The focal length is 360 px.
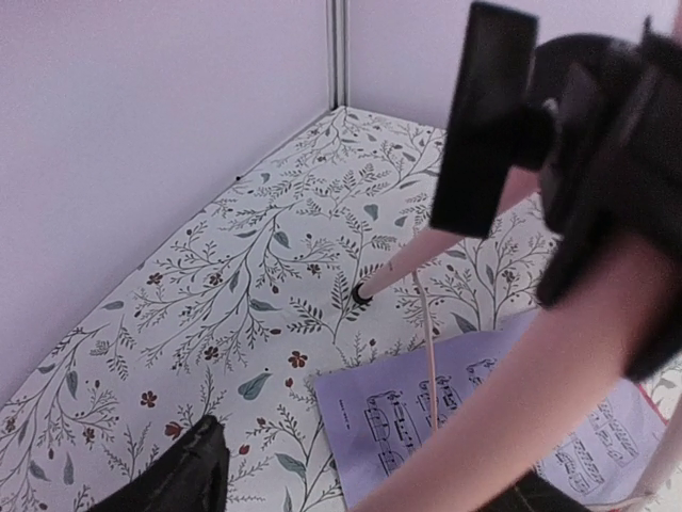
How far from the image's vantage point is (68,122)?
0.26 m

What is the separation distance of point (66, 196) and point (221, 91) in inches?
9.64

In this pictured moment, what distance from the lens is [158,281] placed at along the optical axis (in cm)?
37.4

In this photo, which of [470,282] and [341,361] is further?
[470,282]

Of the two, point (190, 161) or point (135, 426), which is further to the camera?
point (190, 161)

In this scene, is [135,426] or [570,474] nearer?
[570,474]

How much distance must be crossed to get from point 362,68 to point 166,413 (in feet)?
2.17

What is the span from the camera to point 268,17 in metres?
0.45

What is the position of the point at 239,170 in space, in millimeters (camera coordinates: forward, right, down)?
(529, -149, -122)

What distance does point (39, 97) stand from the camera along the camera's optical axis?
8.93 inches

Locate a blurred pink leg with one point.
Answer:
(554, 373)

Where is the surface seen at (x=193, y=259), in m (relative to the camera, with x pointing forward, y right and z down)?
(0.396, -0.166, 0.010)

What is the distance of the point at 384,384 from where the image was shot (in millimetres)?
291

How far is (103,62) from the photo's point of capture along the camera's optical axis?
0.27m

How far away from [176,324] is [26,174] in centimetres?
21.0

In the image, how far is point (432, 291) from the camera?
0.36 meters

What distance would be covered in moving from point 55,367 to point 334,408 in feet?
0.96

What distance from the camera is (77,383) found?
27.9 centimetres
